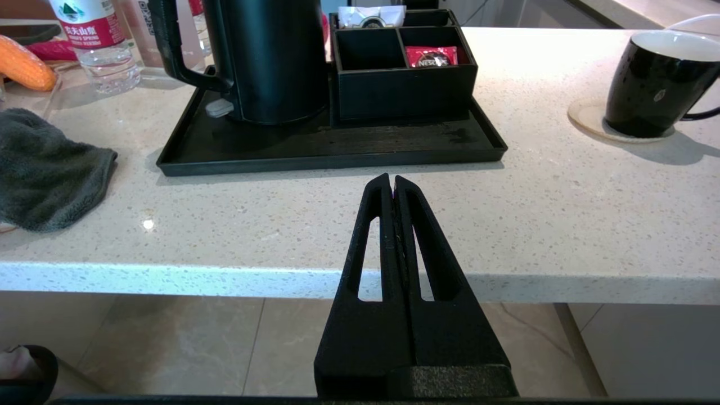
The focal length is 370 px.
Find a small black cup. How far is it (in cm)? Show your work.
Position in the image: (652, 84)
Edge pixels: (648, 138), (679, 32)
Size in pixels = √((679 − 648)² + (138 − 32)²) = 110 px
True size ≈ 12.1 cm
Distance = focal length × true size / size in pixels = 370 × 12.1 / 110 = 40.7 cm
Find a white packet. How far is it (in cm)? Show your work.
Position in the image: (370, 17)
Edge pixels: (337, 17), (404, 16)
Size in pixels = √((404 − 337)² + (17 − 16)²) = 67 px
True size ≈ 8.8 cm
Distance = focal length × true size / size in pixels = 370 × 8.8 / 67 = 48.6 cm
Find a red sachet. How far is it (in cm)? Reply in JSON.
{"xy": [432, 55], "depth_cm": 47.1}
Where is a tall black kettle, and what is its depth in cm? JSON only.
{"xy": [270, 61], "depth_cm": 38.3}
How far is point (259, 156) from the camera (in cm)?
39.0
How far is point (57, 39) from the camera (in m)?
0.591
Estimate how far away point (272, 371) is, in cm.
114.9
